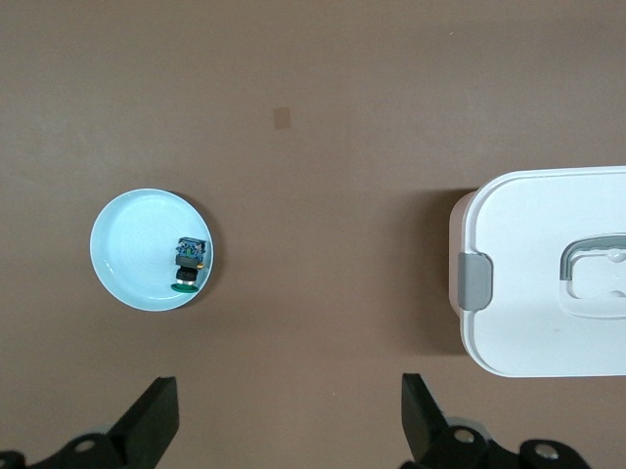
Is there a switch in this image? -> No.
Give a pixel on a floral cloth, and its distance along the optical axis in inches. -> Can't see any floral cloth.
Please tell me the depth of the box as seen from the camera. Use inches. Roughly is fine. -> 16
